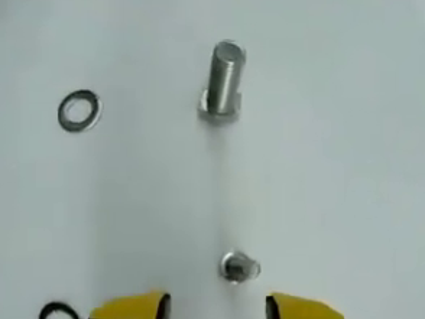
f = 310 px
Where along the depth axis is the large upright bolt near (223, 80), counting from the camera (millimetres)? 172 mm
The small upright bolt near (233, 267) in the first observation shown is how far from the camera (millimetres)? 183 mm
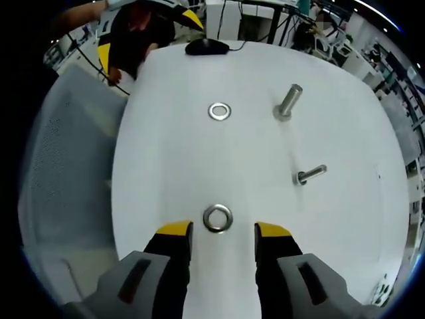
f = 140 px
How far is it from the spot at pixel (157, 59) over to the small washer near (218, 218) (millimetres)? 386 mm
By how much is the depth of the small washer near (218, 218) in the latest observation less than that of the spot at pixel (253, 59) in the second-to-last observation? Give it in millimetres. 82 mm
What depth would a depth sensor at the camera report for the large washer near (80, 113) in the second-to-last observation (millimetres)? 211 mm
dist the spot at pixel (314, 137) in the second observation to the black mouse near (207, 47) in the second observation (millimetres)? 306 mm
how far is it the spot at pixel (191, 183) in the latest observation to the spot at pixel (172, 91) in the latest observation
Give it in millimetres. 169 mm
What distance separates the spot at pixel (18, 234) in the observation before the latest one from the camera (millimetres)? 178 mm
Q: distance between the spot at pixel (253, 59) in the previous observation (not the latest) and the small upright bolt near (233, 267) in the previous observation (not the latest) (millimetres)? 160 mm
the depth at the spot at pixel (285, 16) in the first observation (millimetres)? 261 mm
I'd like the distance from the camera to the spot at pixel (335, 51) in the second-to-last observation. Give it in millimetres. 253 mm
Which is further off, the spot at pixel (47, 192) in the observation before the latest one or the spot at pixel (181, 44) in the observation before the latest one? the spot at pixel (181, 44) in the observation before the latest one
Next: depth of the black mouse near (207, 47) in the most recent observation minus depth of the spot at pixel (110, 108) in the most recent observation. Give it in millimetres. 57 mm
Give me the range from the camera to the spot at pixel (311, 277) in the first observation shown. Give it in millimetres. 186 mm
